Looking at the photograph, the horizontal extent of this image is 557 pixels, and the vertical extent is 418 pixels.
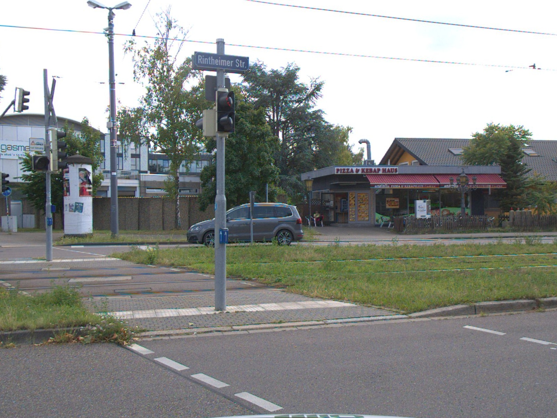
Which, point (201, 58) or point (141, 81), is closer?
point (201, 58)

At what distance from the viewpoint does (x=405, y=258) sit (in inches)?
615

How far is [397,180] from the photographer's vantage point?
36.8 m

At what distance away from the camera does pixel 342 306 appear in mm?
8237

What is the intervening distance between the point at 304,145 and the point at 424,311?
5392cm

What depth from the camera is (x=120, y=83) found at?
2644 cm

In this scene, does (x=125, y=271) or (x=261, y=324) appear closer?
(x=261, y=324)

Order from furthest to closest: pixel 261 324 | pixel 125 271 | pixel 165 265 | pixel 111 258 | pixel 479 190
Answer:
1. pixel 479 190
2. pixel 111 258
3. pixel 165 265
4. pixel 125 271
5. pixel 261 324

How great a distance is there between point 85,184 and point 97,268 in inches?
658

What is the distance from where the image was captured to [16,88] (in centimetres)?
2168

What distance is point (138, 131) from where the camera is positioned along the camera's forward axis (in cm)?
3560

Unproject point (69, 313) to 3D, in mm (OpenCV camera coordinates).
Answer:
(-2469, 1179, 6708)

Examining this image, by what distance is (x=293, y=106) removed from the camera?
222ft

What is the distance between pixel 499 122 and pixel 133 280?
114 feet

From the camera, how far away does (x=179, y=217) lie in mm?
37490

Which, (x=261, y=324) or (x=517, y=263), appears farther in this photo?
(x=517, y=263)

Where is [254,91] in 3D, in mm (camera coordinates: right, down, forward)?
(-2878, -13634, 68171)

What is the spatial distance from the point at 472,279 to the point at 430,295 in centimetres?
229

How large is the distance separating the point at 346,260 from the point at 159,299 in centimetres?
795

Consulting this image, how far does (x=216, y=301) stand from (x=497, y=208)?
39.3 m

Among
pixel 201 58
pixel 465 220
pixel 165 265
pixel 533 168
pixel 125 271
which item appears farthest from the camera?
pixel 533 168

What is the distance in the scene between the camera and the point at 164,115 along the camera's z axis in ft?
118

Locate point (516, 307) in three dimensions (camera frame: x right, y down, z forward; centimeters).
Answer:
(338, 133, 793)
